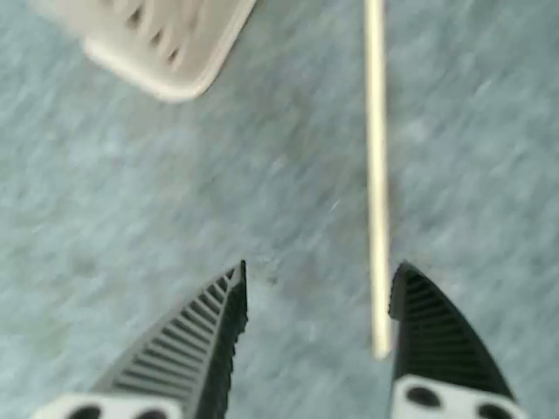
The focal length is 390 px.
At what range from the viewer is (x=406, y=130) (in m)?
0.177

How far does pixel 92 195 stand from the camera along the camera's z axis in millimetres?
195

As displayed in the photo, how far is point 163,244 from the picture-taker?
0.621 feet

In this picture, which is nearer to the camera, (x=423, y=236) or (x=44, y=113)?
(x=423, y=236)

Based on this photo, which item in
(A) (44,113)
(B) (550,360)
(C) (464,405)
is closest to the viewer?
(C) (464,405)

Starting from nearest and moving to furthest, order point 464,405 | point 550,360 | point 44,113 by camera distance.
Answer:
point 464,405 < point 550,360 < point 44,113

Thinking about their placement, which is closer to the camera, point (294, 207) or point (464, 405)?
point (464, 405)

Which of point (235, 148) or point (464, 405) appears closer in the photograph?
point (464, 405)

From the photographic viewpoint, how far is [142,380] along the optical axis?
81 millimetres

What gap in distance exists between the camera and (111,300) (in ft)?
0.629

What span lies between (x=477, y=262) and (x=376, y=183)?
55 millimetres

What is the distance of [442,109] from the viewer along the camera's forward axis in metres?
0.175

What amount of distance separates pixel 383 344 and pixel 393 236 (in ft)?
0.157

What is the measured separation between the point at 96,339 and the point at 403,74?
19.0 cm

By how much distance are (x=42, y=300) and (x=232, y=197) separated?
109mm

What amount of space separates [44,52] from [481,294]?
238 millimetres

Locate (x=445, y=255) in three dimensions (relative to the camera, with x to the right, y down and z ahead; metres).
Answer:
(0.074, 0.020, 0.173)

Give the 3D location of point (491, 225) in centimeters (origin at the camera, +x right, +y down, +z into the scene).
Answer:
(9.2, 0.7, 17.1)

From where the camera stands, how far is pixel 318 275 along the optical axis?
0.591 ft

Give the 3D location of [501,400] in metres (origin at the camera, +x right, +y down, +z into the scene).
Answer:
(0.041, 0.035, 0.072)

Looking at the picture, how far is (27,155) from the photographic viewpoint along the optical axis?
0.200 meters

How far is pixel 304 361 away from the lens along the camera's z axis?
0.180 m

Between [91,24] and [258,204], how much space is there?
99mm
